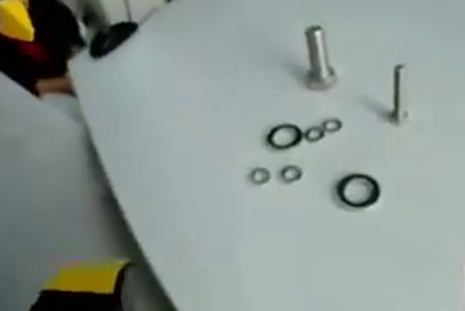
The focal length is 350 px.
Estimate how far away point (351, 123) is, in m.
0.324
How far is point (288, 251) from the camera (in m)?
0.238
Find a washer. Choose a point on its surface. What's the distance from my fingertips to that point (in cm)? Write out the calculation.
Where the fingertips would meet: pixel (293, 277), depth: about 12.5 cm
Washer: pixel (346, 182), depth: about 27.5 cm
Forward = object depth - fingertip depth = 27.5 - 12.5 = 15.0 cm
Right of the fingertips: about 4.6 cm
Down from the fingertips: about -0.9 cm
Distance = sqrt(forward^2 + right^2 + down^2) = sqrt(15.0^2 + 4.6^2 + (-0.9)^2) = 15.7 cm
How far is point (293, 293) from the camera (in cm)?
21.3
